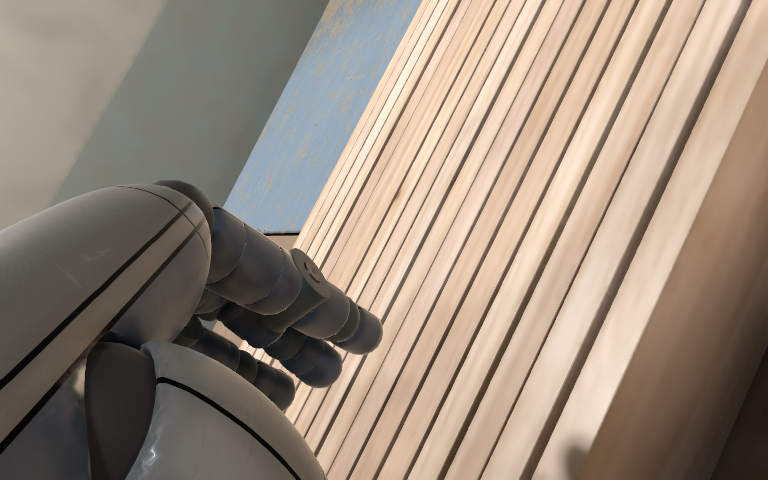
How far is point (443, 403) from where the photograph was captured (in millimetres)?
257

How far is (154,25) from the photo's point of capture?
1.102 m

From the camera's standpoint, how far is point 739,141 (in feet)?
0.666

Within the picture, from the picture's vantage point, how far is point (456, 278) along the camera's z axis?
0.944 ft

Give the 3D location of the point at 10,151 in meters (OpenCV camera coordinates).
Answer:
(-0.572, -0.136, 1.006)

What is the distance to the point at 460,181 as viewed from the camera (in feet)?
1.076

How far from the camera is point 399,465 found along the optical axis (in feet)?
0.847

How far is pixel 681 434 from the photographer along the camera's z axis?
0.674 feet

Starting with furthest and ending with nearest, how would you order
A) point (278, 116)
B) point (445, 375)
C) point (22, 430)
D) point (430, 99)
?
point (278, 116)
point (430, 99)
point (445, 375)
point (22, 430)

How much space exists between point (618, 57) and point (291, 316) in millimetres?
183

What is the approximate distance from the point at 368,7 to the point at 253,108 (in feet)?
1.203

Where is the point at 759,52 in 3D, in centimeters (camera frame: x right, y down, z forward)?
(11.9, -6.0, 20.8)

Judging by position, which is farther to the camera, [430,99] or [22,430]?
[430,99]

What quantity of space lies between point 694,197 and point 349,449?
0.179 m

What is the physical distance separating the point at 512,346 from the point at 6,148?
1.003 m

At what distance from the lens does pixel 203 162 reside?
1136mm

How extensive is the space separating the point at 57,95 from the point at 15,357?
1.105m

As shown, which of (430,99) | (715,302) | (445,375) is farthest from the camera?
(430,99)

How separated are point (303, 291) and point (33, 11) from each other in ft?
3.517

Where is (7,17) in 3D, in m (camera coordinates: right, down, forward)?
(-0.575, -0.340, 1.003)

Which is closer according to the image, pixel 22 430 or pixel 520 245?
pixel 22 430

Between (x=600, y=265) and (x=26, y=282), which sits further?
(x=600, y=265)

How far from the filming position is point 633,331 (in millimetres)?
197
